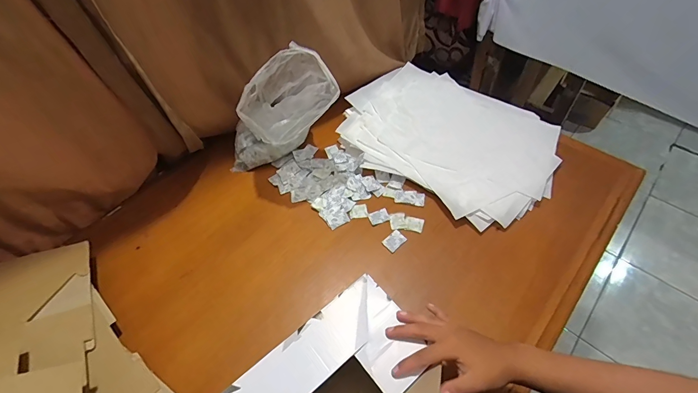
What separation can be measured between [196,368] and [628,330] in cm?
137.5

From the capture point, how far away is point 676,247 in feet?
4.374

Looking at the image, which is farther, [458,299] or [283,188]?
[283,188]

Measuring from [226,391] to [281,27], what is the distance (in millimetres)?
579

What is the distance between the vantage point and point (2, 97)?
1.549ft

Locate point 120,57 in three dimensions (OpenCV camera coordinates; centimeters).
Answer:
(-32.9, -20.0, 50.8)

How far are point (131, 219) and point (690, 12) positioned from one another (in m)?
1.064

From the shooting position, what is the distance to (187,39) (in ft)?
2.020

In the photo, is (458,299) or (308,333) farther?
(458,299)

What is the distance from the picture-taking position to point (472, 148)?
72.7 centimetres

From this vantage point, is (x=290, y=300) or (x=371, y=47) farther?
(x=371, y=47)

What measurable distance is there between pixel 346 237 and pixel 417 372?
28.8 centimetres

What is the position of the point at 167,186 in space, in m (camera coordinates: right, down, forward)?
(-0.392, -0.022, 0.767)

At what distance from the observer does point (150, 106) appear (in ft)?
1.991

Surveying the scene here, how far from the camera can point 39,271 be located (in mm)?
588

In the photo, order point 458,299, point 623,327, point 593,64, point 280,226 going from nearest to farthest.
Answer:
point 458,299 → point 280,226 → point 593,64 → point 623,327

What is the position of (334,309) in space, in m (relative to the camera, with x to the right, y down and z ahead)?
(-0.020, 0.156, 0.486)

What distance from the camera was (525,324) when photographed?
559 mm

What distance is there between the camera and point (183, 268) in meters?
0.636

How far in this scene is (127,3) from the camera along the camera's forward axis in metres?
0.510

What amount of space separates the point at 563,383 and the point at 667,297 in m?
1.274

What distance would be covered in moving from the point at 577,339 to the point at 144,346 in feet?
4.354

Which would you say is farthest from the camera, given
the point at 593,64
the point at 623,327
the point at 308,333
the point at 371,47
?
the point at 623,327
